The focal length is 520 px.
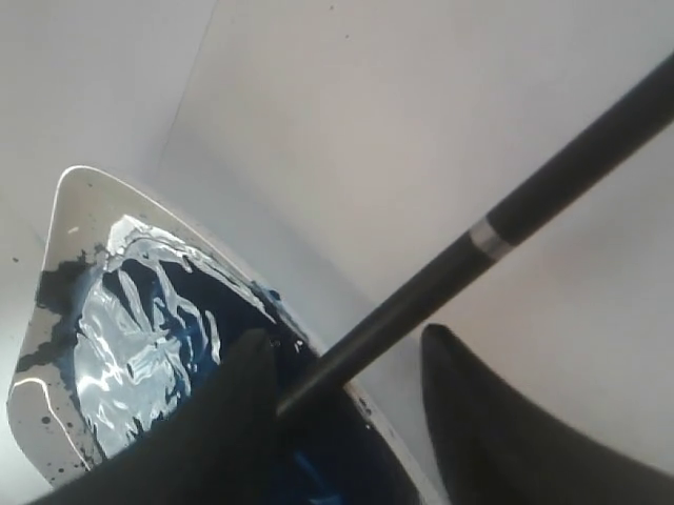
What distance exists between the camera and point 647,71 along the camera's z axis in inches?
4.69

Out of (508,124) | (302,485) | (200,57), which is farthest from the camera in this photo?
(302,485)

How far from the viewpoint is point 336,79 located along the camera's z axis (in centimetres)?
16.3

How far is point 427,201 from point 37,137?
8.45 inches

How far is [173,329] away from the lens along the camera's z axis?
233 millimetres

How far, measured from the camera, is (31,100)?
0.857 feet

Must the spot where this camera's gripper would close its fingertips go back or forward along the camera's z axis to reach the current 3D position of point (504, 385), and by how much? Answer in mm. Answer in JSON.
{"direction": "back", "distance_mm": 30}

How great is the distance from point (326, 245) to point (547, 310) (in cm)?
7.4

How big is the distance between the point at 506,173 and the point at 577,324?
0.150 feet

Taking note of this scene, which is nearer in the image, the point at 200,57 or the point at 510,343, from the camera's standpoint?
the point at 510,343

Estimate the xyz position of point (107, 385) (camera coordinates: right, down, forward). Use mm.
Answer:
(-120, 82, 276)

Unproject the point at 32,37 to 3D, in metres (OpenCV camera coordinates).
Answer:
(-0.143, -0.091, 0.246)

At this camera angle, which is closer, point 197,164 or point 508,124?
point 508,124

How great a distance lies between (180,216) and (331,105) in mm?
74

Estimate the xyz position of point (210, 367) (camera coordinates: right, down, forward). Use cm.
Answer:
(-5.4, 5.9, 22.5)

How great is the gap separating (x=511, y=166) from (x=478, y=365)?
6.5 cm

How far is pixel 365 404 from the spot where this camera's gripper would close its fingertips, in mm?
64

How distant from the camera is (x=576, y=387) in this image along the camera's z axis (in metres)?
0.148

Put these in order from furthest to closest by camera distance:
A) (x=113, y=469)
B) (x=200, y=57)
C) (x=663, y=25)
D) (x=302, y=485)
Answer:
(x=302, y=485)
(x=200, y=57)
(x=663, y=25)
(x=113, y=469)

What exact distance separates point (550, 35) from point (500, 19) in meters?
0.013

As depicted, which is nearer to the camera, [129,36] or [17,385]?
[129,36]

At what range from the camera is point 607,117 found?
9.3cm

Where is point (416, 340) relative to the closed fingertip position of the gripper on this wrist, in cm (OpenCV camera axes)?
(2.5, 0.3, 5.3)

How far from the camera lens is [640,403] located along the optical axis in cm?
13.9

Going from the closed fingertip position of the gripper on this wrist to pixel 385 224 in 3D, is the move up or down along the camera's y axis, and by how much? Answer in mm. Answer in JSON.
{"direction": "up", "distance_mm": 35}

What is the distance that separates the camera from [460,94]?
143 millimetres

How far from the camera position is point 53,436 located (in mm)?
308
